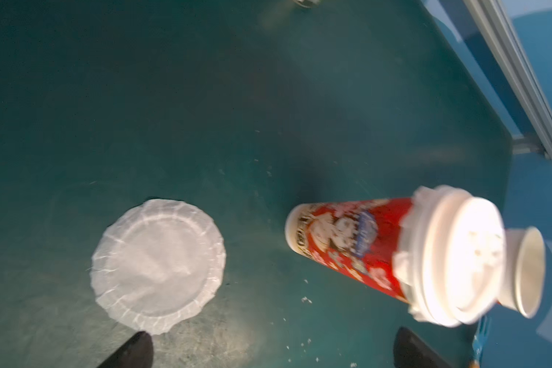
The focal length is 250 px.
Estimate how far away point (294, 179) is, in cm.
30.2
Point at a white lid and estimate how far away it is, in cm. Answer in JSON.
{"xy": [158, 258], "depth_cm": 22.2}
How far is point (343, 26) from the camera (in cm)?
33.9
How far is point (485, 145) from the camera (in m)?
0.58
